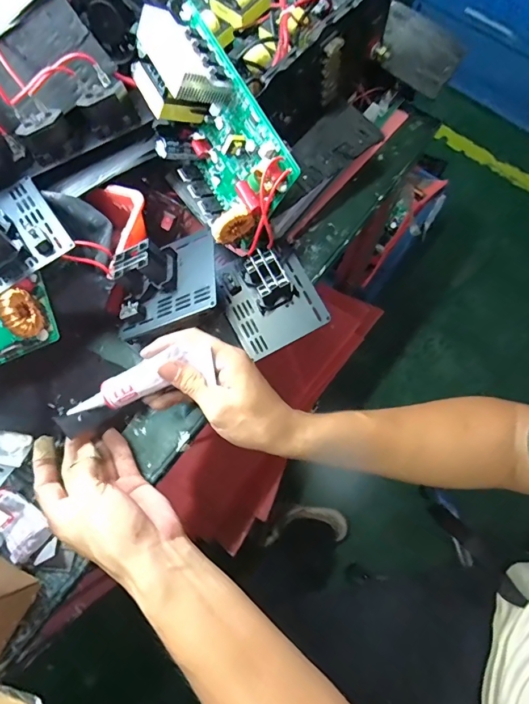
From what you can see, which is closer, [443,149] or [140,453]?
[140,453]

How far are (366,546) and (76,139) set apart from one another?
1039 mm

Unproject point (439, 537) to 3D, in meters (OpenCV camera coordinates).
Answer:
(0.433, 0.461, 1.042)

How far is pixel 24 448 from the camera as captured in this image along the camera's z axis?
0.36m

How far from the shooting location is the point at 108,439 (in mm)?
372

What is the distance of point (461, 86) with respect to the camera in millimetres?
1423

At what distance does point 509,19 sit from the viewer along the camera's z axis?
3.925 feet

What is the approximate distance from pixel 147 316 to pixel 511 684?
1.553 feet

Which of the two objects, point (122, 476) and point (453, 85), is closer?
point (122, 476)

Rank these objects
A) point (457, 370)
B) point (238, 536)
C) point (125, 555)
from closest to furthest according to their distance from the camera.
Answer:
point (125, 555), point (238, 536), point (457, 370)

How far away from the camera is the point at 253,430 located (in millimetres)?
329

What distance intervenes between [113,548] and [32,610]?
139 millimetres

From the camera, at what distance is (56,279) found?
356mm

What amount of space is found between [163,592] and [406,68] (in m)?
0.54

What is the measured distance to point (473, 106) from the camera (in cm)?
148.7

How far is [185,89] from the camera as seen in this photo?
1.059 feet

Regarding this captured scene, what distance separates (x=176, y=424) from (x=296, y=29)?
1.271 ft

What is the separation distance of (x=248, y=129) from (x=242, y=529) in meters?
0.69

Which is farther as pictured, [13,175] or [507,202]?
[507,202]

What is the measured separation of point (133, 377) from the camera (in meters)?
0.34

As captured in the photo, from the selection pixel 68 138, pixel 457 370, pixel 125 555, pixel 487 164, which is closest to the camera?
pixel 125 555

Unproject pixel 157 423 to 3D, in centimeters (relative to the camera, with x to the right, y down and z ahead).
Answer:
(-10.1, 6.7, 39.5)

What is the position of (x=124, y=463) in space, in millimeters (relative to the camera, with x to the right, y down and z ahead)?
(-122, 98, 367)
